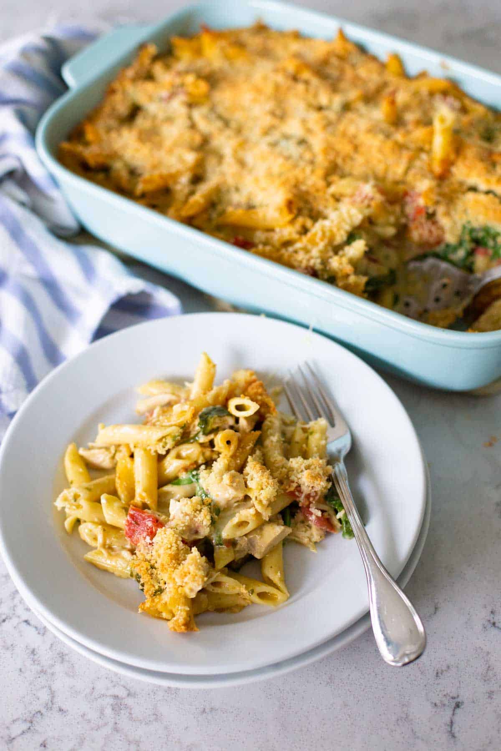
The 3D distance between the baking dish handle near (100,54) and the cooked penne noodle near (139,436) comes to 359mm.
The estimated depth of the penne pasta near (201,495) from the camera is 598mm.
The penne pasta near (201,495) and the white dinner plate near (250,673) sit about 103mm from each other.
